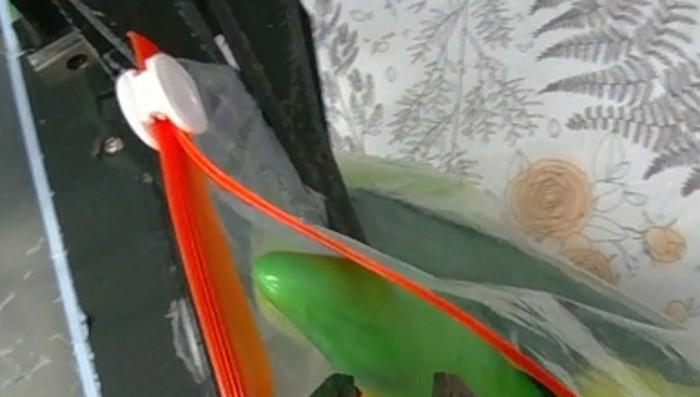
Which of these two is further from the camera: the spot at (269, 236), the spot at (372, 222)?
spot at (372, 222)
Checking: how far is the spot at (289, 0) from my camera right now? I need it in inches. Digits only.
6.7
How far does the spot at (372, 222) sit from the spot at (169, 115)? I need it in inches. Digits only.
3.2
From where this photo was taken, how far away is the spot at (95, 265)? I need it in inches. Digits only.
16.9
